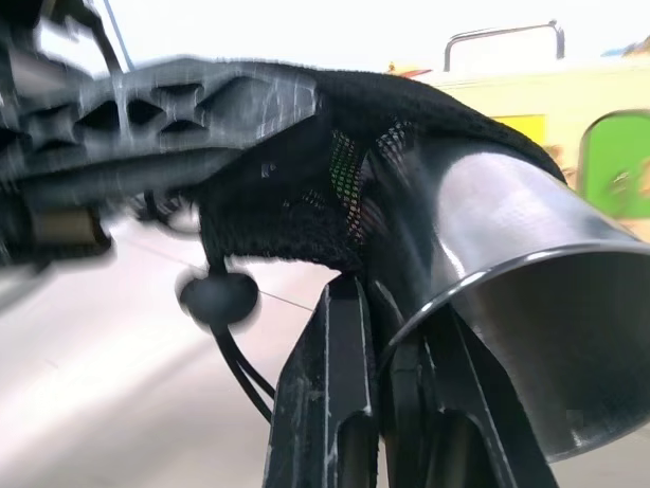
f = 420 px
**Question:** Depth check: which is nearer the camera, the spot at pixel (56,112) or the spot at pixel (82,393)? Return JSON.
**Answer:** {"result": "spot at pixel (56,112)"}

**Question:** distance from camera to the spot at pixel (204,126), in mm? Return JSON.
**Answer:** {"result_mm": 72}

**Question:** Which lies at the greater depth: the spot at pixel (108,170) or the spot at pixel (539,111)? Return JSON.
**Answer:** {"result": "spot at pixel (539,111)"}

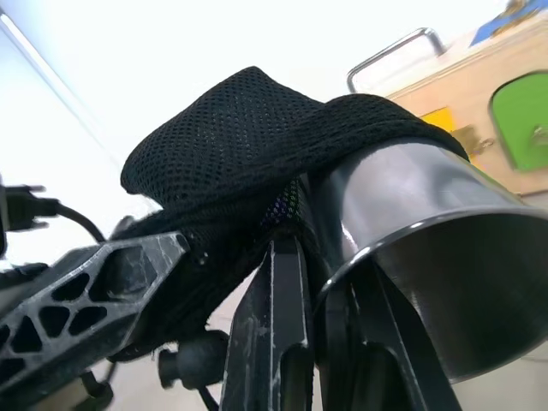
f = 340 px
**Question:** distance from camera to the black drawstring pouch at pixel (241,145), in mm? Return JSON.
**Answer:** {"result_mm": 99}

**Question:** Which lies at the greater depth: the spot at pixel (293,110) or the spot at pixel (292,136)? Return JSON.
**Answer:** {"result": "spot at pixel (293,110)"}

